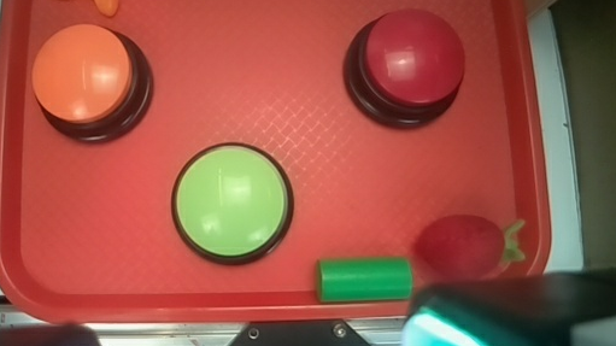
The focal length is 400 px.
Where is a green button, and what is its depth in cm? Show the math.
Location: (232, 204)
Edge pixels: (172, 203), (291, 203)
Size in the image = 291 − 172 = 119 px
Actual size ≈ 7.8 cm
Distance = focal length × actual size ÷ size in the image = 400 × 7.8 ÷ 119 = 26.2 cm
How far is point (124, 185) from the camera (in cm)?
29.4
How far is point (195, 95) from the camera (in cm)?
29.9
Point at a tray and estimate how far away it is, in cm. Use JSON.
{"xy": [138, 291], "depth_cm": 29.0}
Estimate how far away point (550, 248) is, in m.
0.29
